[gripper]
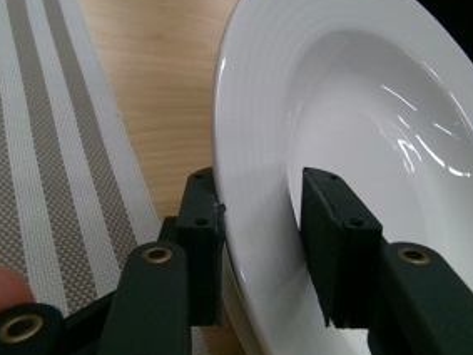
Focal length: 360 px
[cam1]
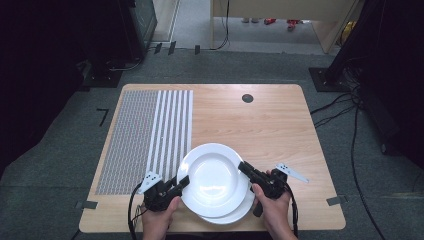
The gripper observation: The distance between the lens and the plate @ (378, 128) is 18.9 centimetres.
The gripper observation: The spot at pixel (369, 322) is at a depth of 7.5 centimetres.
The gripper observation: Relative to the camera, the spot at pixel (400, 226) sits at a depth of 18.4 centimetres.
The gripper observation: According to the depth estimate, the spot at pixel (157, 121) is 22.5 centimetres from the camera.
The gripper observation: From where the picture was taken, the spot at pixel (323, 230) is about 8.4 centimetres away.
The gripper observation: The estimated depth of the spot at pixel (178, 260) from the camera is 6.8 centimetres.
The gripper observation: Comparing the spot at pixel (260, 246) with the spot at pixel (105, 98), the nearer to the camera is the spot at pixel (260, 246).
